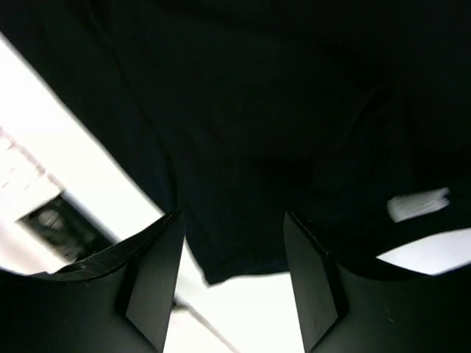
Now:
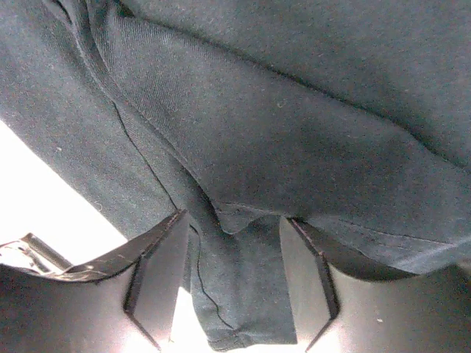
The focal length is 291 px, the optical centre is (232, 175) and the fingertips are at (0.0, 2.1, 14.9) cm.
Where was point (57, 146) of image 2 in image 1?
[80, 93]
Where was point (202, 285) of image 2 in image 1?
[193, 216]
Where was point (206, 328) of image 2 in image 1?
[199, 260]
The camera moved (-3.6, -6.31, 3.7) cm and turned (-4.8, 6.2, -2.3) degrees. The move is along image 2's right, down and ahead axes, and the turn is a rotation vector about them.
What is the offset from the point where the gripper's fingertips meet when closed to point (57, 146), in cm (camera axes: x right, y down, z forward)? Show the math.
In image 1: (80, 93)
Lens distortion: small
With the camera's turn undone = (80, 93) rotated by (4.8, -6.2, 2.3) degrees = (36, 52)
Disparity in y = 52 - 146 = -94 px
Pixels from centre = 52 - 175 = -123 px
Depth = (focal length × move down - pixels from centre × move ahead) / disparity = (291 × (-6.31) - (-123) × 3.7) / (-94) = (-1836.21 - (-455.1)) / (-94) = -1381.11 / (-94) = 14.7 cm
Right of the camera ≈ -9.0 cm
Down from the camera ≈ -1.5 cm
From the fingertips = (right, down, depth) - fingertips = (-9.0, -1.5, 14.7) - (0.0, 2.1, 14.9) = (-9.0, -3.6, -0.2) cm
Would the fingertips close on that exact spot? no
